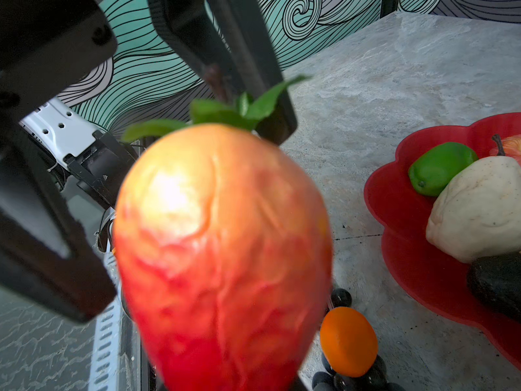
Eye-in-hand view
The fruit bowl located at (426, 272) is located 0.207 m from the end effector's fingertips.
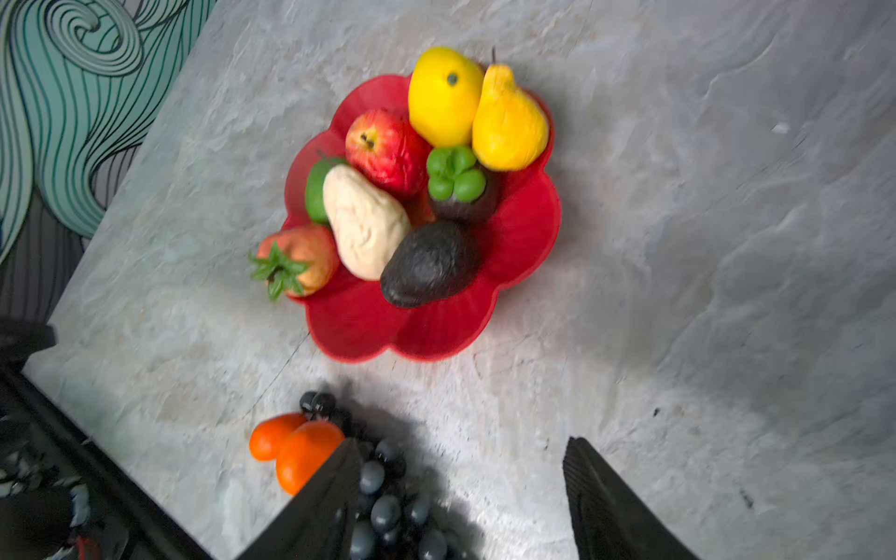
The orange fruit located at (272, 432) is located 0.219 m from the end effector's fingertips.
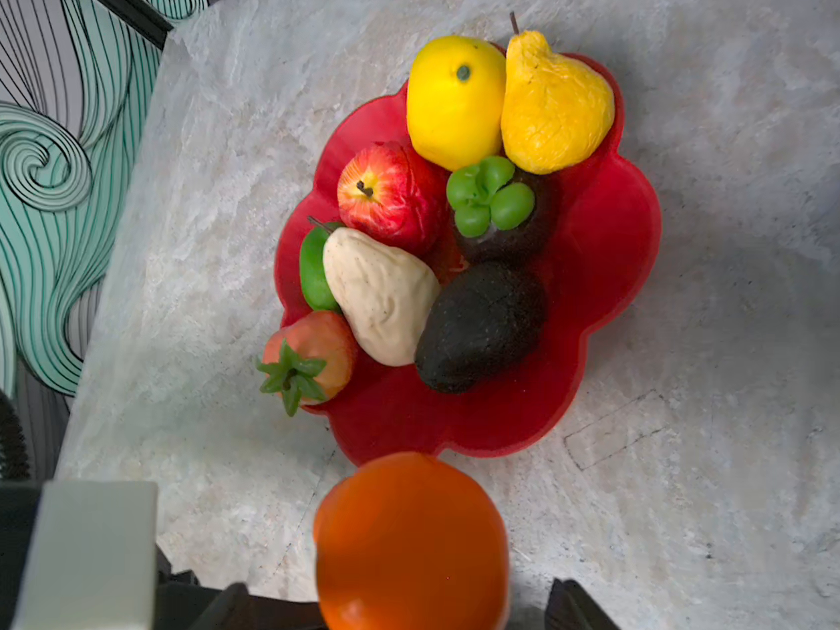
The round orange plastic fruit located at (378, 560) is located 0.009 m from the end effector's fingertips.
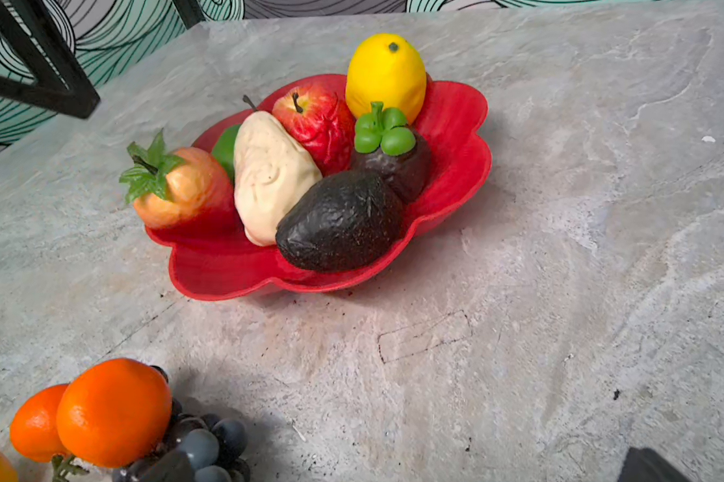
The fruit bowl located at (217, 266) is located 0.236 m from the end effector's fingertips.
